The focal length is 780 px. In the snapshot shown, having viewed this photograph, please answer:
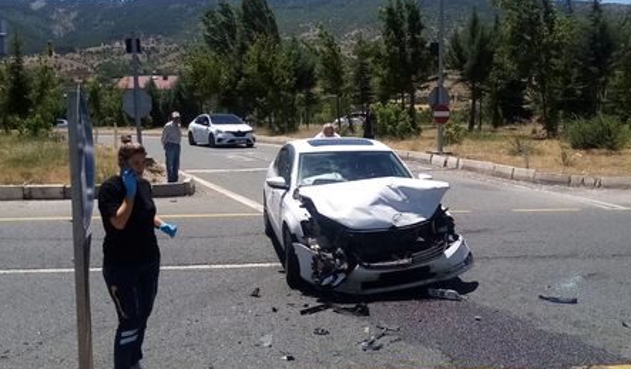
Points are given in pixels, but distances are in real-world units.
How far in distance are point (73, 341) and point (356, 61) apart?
39.6 metres

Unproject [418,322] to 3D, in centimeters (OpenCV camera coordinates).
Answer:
(84, 112, 637)

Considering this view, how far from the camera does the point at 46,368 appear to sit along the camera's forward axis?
541cm

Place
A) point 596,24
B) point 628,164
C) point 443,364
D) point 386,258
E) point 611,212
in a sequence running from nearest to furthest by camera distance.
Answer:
point 443,364 < point 386,258 < point 611,212 < point 628,164 < point 596,24

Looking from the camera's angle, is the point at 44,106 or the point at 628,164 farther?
the point at 44,106

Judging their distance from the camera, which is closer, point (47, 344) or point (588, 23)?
point (47, 344)

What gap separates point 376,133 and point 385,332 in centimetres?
2706

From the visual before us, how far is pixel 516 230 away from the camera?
36.4 ft

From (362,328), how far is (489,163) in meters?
14.8

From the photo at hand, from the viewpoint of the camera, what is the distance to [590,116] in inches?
1575

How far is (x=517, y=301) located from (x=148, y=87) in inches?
2628

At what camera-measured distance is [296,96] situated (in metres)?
48.8

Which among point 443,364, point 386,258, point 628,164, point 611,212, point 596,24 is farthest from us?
point 596,24

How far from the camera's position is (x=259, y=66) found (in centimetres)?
4369

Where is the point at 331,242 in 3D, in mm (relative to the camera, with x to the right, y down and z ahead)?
(144, 534, 7159)

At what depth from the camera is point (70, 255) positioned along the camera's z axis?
9.28 metres

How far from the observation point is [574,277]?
26.5ft

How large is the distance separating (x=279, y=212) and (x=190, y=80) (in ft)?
173

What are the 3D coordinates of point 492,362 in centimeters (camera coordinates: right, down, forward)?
(123, 124, 545)

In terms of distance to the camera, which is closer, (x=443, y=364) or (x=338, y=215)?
(x=443, y=364)

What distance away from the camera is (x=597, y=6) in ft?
152

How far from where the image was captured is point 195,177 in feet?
63.8

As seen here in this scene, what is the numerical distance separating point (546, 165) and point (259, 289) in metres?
13.6
